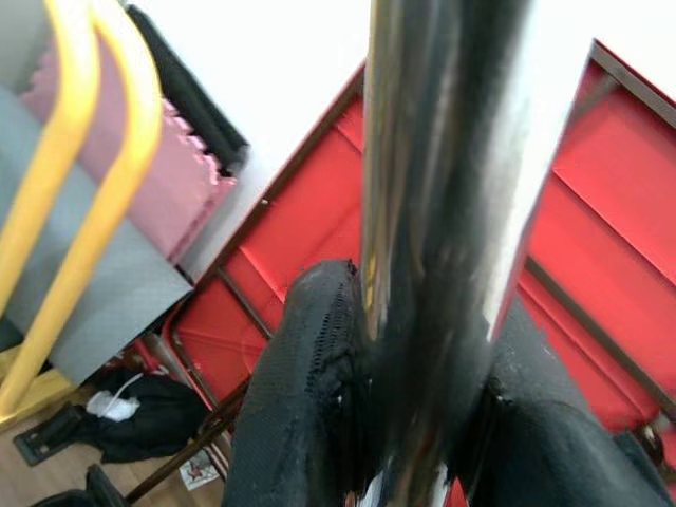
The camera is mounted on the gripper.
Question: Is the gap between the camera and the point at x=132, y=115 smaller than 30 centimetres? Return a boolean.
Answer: False

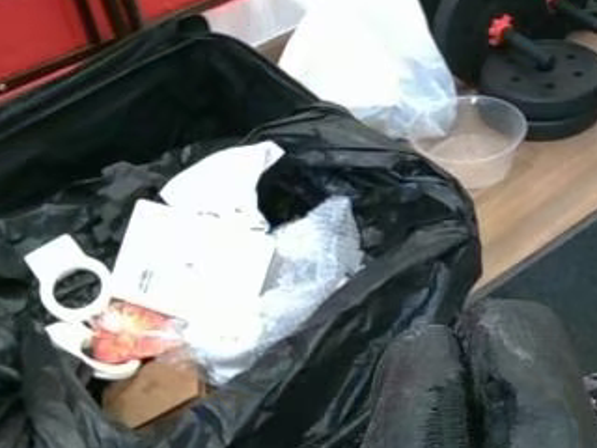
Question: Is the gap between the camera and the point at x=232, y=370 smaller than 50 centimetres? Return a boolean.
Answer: False

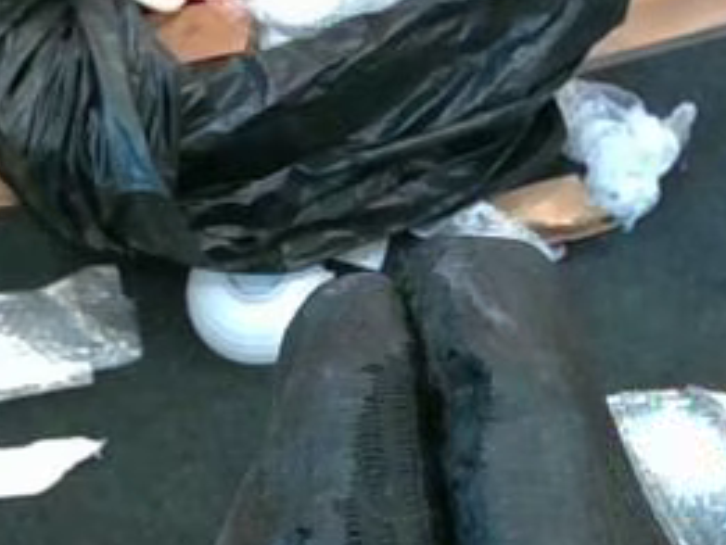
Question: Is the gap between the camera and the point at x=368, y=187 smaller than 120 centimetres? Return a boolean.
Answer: True

